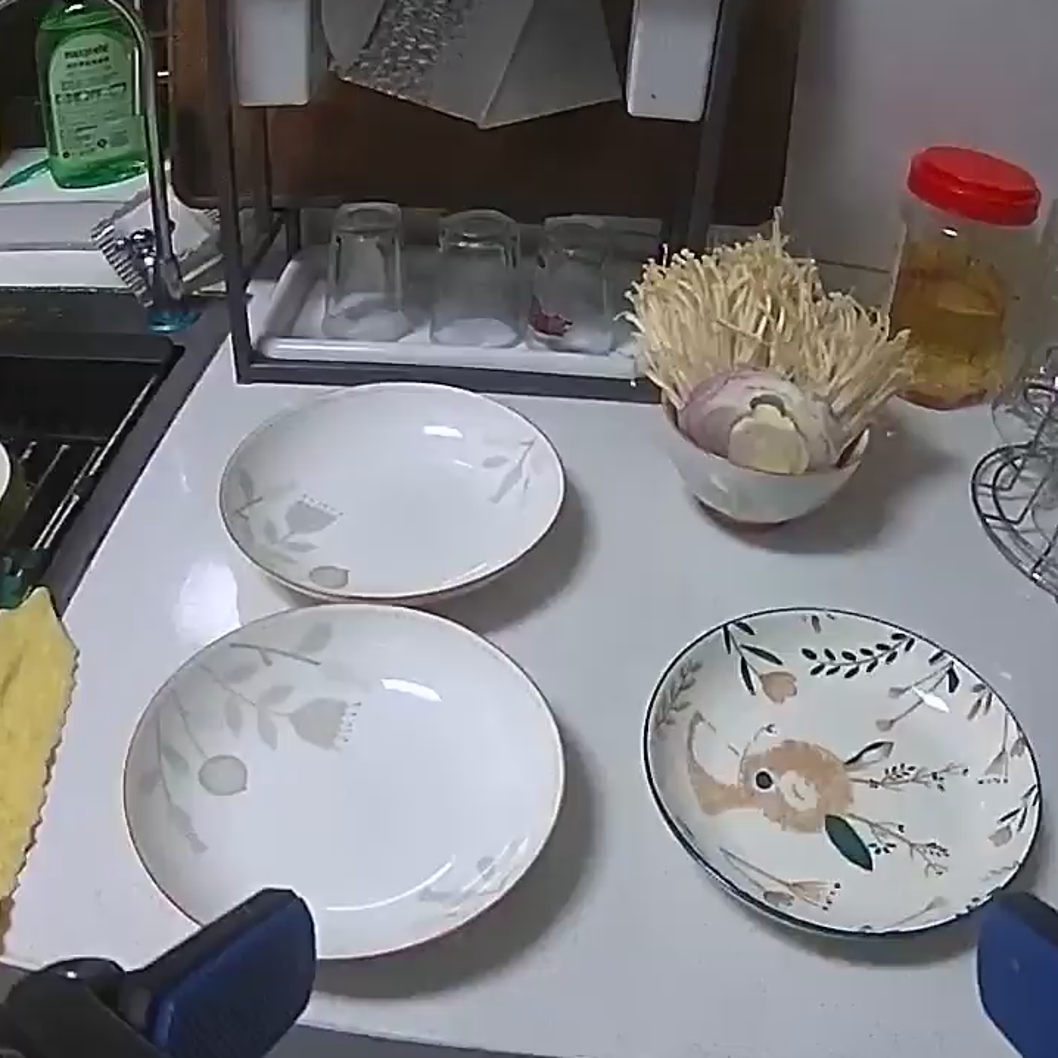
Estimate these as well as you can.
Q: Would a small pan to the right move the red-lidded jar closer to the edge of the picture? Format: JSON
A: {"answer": "no"}
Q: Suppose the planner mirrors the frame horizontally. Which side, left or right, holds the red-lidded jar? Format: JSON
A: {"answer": "left"}
